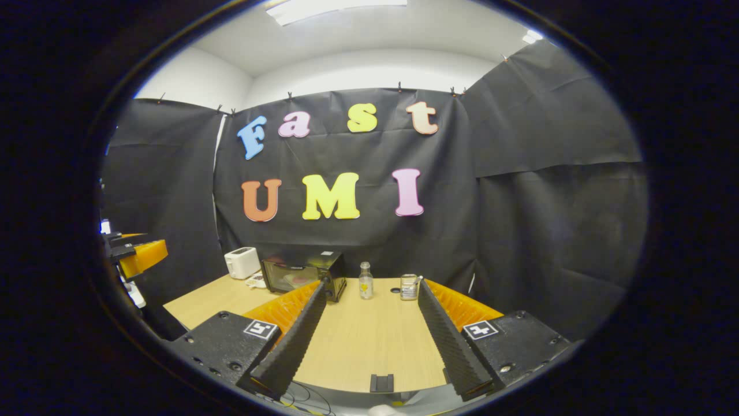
Q1. depth check: the spot at (335, 322) beyond the bottle @ (365, 281)?
A1. No.

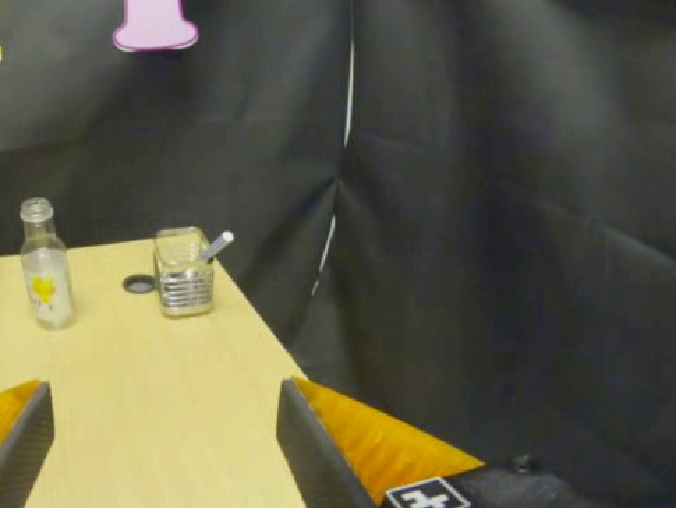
Q2. depth check: the spot at (480, 450) beyond the spot at (193, 318)?
A2. Yes.

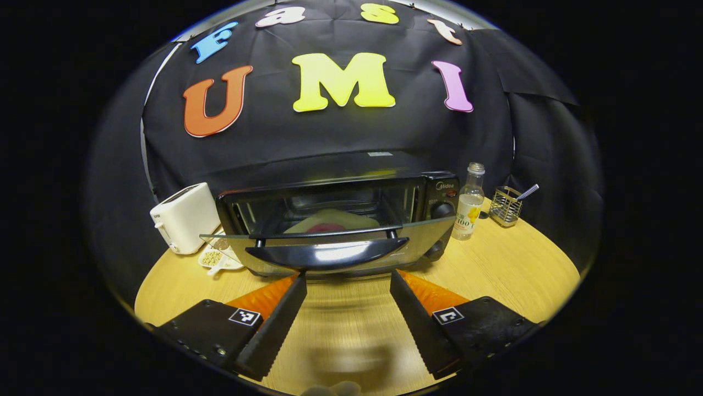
Q3. depth check: the spot at (248, 177) beyond the black electric oven @ (440, 189)?
A3. Yes.

